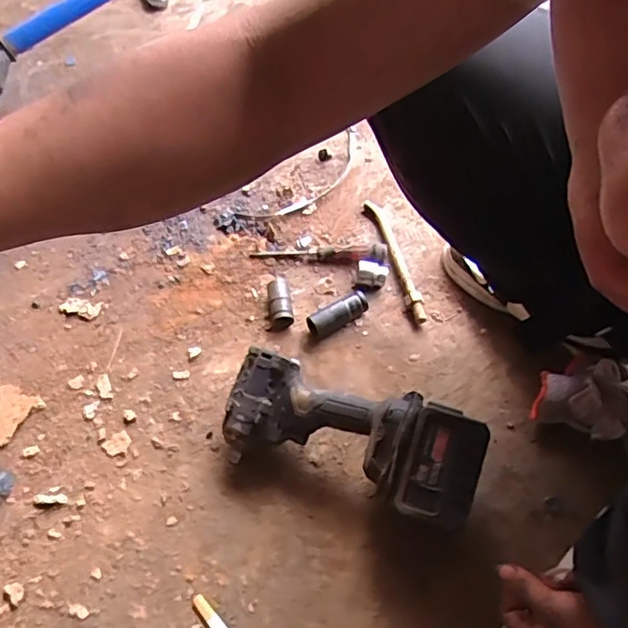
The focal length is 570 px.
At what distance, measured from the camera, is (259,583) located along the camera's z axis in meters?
0.57

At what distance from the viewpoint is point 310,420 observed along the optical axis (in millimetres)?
610

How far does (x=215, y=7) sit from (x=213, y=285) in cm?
68.2

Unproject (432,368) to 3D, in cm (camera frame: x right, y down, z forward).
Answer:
(14.6, 6.7, 70.3)

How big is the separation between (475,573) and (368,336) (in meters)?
0.29

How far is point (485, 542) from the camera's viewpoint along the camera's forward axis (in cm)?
59.1

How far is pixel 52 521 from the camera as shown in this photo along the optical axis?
603mm

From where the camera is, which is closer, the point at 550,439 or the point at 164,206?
the point at 164,206

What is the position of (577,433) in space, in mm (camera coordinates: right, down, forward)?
(295, 134, 641)

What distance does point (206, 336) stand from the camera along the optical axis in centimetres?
73.1

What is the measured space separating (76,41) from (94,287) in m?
0.58

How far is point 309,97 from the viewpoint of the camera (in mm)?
326

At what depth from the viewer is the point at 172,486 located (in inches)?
24.60

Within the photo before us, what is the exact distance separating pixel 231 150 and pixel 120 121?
0.06 m

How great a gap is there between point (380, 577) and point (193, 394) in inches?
11.53

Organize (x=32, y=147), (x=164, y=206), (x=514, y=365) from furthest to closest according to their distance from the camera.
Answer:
1. (x=514, y=365)
2. (x=164, y=206)
3. (x=32, y=147)

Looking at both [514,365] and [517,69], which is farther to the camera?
[514,365]

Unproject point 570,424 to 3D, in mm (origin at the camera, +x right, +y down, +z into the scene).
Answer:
(289, 124, 644)

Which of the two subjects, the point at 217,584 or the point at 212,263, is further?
the point at 212,263

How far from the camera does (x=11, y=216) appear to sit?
0.980ft

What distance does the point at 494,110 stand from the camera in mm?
412

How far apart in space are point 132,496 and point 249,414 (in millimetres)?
157

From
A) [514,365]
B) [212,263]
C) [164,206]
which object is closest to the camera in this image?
[164,206]
